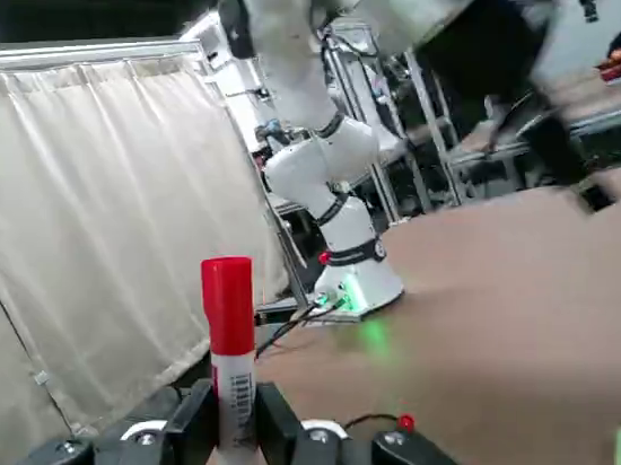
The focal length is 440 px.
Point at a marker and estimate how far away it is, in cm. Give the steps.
Location: (226, 275)
Edge pixels: (214, 386), (255, 384)
Apparent size = sqrt((255 - 214)^2 + (386 - 384)^2) = 41 px
Real size: about 1.3 cm
Distance from the camera = focal length * real size / apparent size = 440 * 1.3 / 41 = 14.0 cm
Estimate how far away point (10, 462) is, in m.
1.118
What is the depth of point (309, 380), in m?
0.798
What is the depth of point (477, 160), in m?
2.032
